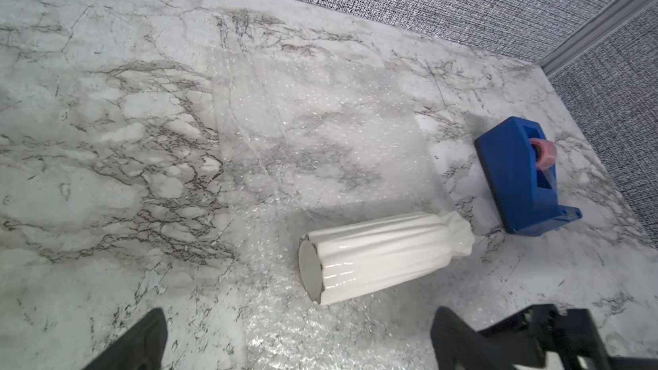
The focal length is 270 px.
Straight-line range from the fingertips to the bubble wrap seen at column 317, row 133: 254 millimeters.
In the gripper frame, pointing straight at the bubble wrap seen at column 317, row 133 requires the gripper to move down.
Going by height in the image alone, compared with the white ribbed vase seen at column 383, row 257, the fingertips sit lower.
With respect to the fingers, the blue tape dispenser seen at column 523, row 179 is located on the right.
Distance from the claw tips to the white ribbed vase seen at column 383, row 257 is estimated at 159 millimeters.
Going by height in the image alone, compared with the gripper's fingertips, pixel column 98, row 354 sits lower.
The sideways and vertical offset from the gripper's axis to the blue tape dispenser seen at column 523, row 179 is 309 millimeters right and 86 millimeters down.
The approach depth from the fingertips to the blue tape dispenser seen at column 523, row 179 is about 248 millimeters.
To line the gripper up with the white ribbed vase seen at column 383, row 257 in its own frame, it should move 79 millimeters right and 82 millimeters down.
